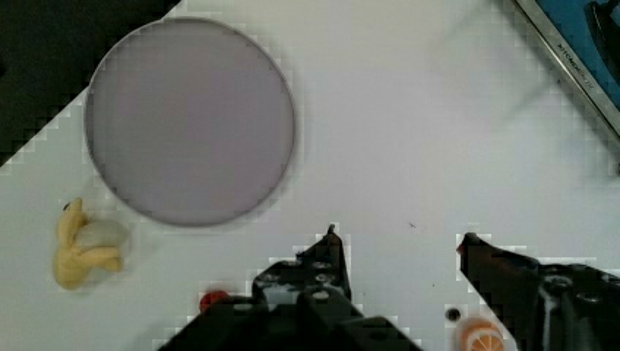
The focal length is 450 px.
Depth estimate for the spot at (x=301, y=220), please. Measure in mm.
556
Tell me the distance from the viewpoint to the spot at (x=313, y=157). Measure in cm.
55.7
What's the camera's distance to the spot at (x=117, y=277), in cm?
55.6
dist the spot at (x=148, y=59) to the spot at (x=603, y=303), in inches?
20.1
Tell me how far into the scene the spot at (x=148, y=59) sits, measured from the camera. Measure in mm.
518
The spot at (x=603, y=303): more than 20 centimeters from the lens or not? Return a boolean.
false
